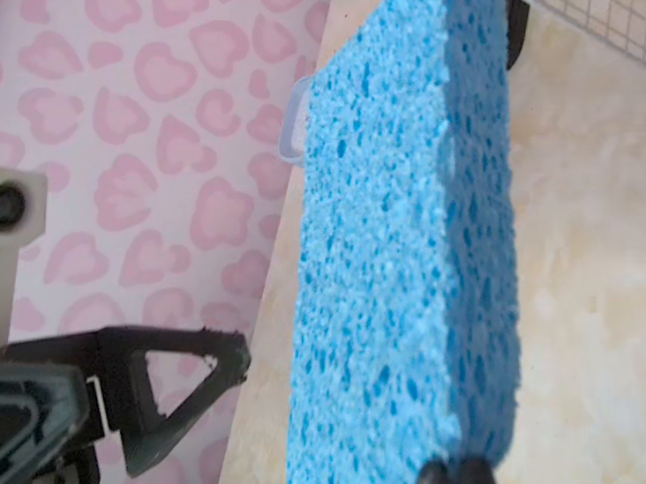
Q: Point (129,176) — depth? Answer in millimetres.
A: About 800 millimetres.
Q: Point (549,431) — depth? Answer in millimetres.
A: About 274 millimetres.
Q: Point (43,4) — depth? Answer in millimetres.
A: About 757 millimetres.
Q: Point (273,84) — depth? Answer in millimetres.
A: About 845 millimetres.
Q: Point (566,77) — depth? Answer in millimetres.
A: About 302 millimetres.
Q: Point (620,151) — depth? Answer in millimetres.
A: About 257 millimetres.
